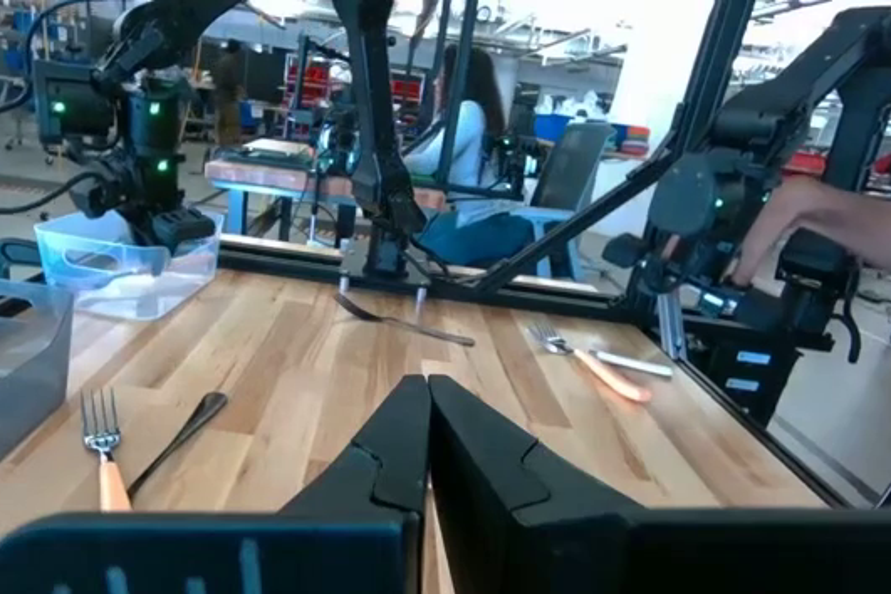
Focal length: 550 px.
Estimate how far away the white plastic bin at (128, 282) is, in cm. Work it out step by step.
Real size ~ 19.3 cm
Edge pixels: (42, 264), (214, 267)
Size in pixels = sqrt((214 - 42)**2 + (267 - 264)**2) = 172 px
Distance = focal length * real size / size in pixels = 550 * 19.3 / 172 = 61.7 cm
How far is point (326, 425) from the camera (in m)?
0.436
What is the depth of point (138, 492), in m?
0.338
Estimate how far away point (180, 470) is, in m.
0.362
